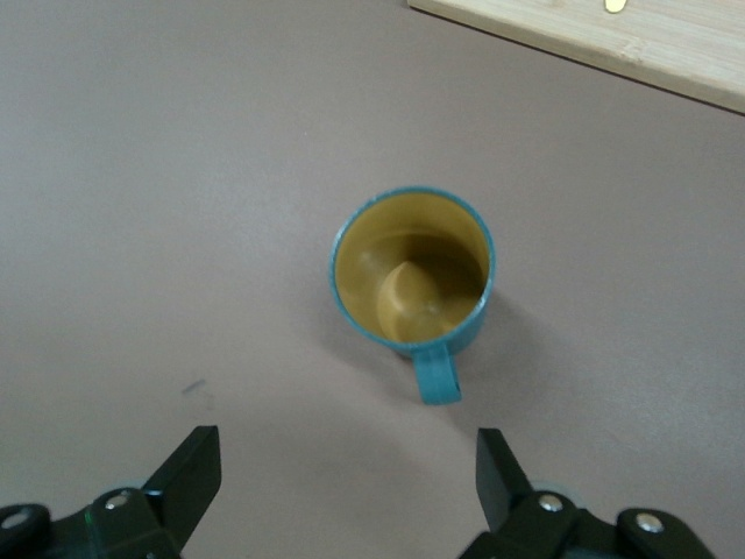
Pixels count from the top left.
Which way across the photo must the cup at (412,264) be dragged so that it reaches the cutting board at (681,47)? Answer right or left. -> Right.
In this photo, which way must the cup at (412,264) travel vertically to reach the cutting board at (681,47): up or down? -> Up.
